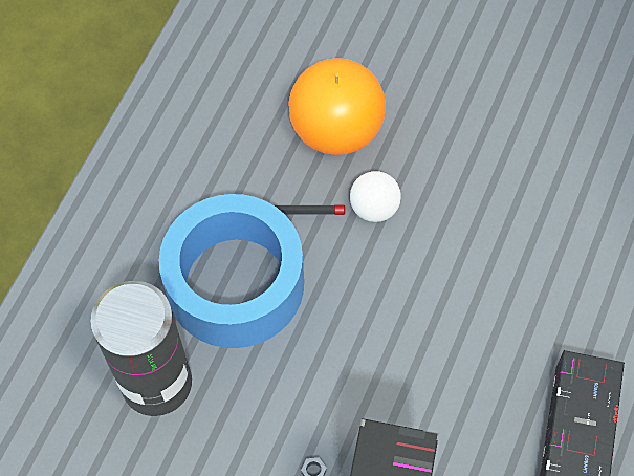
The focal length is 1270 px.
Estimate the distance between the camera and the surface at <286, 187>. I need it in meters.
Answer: about 1.017 m
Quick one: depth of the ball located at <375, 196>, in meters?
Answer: about 0.970 m
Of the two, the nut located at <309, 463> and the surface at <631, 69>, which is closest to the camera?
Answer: the nut located at <309, 463>
